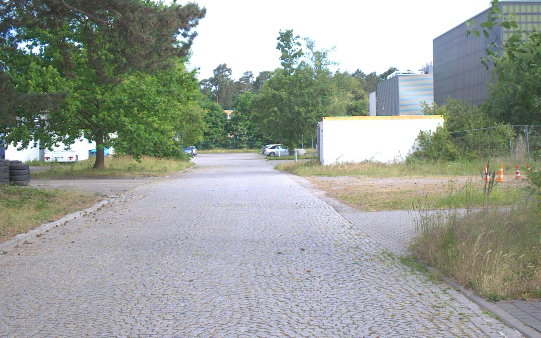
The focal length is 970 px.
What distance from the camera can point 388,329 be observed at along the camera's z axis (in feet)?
27.0

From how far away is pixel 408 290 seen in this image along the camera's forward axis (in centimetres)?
1044

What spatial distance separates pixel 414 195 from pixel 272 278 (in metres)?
16.9

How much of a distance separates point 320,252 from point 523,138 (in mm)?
37111

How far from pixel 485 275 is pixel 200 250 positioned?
16.6 feet

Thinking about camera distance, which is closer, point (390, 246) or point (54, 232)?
point (390, 246)

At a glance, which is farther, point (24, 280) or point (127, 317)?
point (24, 280)

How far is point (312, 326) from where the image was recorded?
8.24 metres

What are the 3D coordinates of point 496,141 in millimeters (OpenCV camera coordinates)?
(11047, -1151, 46803)

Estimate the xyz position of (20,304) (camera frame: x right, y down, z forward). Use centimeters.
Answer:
(-249, 138, 966)

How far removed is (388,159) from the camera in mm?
48511

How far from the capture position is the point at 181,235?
16.6 m

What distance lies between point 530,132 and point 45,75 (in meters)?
24.8

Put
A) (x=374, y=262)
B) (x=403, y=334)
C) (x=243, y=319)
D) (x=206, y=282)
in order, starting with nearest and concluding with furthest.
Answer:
1. (x=403, y=334)
2. (x=243, y=319)
3. (x=206, y=282)
4. (x=374, y=262)

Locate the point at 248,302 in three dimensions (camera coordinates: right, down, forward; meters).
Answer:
(-0.20, 1.36, 9.65)

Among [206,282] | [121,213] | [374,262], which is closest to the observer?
[206,282]

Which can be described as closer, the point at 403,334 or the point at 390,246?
the point at 403,334

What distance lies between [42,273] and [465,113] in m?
41.0

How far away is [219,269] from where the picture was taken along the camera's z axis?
39.4ft

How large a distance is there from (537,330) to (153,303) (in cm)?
364

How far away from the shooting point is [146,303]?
31.2 feet

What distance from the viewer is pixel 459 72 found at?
78.0 m

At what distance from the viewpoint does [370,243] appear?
1508 centimetres
